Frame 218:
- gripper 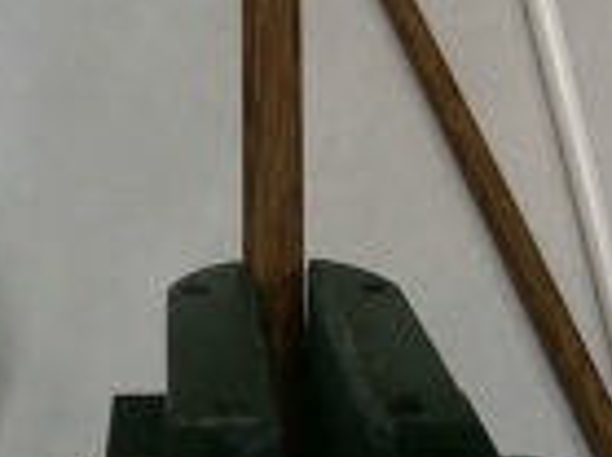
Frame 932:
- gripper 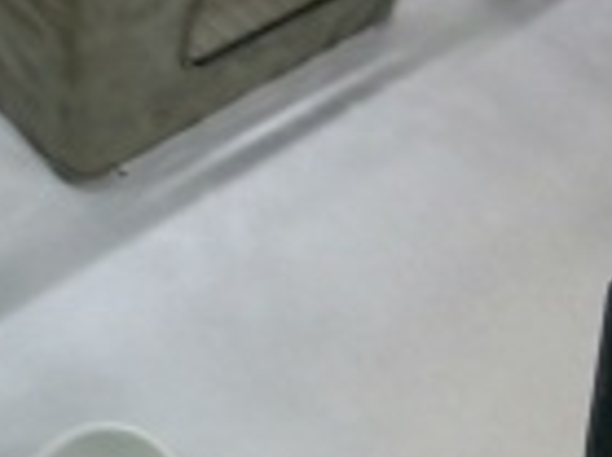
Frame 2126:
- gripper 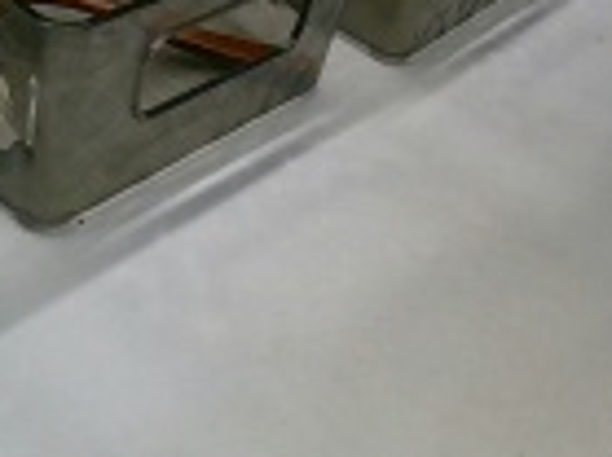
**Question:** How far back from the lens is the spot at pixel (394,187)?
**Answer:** 357 millimetres from the camera.

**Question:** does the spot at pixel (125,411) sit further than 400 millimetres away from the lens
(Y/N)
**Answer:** N

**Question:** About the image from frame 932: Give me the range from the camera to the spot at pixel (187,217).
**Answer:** Depth: 280 millimetres.

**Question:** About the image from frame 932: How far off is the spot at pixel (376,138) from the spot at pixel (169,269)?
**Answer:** Just about 90 millimetres.

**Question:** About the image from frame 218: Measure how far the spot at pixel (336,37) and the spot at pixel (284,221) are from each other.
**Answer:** Straight line: 116 millimetres.

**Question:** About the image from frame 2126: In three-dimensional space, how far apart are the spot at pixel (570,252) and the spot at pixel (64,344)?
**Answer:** 189 millimetres

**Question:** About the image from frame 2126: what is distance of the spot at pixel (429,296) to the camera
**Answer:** About 319 millimetres.

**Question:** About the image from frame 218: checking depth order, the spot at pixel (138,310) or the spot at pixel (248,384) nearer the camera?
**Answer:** Looks like the spot at pixel (248,384).

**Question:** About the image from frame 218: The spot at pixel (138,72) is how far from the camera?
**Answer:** The camera is 190 millimetres from the spot at pixel (138,72).

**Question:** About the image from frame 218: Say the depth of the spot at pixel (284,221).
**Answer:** Around 91 millimetres.

